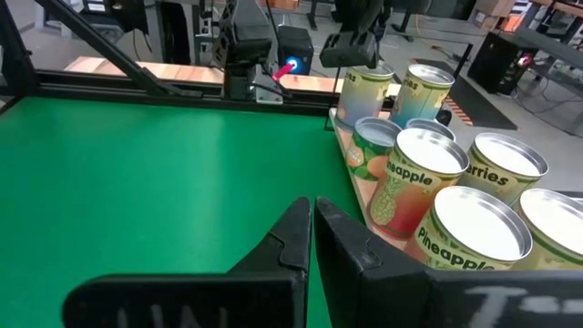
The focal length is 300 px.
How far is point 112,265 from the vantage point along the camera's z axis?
0.297m

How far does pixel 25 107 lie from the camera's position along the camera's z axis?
0.484 metres

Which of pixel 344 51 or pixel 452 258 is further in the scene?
pixel 344 51

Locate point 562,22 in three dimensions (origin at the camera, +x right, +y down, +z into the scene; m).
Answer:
(2.523, -1.309, 2.728)

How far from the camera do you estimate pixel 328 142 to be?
509 mm

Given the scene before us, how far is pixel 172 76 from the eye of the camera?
60.9 centimetres

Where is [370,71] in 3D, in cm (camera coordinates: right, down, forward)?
(11.2, -12.9, 41.4)

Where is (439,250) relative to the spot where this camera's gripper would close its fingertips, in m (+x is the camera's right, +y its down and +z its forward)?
(0.095, 0.042, 0.100)

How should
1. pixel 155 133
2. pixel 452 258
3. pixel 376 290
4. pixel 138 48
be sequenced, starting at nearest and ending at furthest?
pixel 376 290
pixel 452 258
pixel 155 133
pixel 138 48

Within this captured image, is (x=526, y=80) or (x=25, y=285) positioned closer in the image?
(x=25, y=285)

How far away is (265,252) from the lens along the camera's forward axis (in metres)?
0.066

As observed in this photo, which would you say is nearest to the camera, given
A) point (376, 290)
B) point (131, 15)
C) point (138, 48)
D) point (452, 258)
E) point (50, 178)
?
point (376, 290)

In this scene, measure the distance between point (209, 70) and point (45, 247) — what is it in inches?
18.56

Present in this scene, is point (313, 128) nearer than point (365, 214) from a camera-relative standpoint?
No

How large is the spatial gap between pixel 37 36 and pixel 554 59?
429.7 cm

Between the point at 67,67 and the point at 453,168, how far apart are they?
690 mm

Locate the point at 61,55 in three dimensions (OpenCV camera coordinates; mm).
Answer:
(-1563, -746, 2016)

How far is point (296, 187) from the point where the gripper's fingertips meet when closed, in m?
0.305

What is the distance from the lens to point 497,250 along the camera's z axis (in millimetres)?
193

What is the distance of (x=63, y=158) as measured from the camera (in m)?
0.406

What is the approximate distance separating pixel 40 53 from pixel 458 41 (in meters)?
4.380

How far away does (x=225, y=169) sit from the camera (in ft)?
1.404

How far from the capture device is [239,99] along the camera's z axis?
21.75 inches

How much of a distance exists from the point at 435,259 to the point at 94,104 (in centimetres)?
56.6

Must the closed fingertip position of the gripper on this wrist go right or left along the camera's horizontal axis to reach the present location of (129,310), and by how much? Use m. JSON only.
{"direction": "left", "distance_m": 0.030}

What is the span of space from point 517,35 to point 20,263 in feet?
12.078

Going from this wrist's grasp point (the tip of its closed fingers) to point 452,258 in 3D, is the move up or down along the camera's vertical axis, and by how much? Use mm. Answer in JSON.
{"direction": "down", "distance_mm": 46}
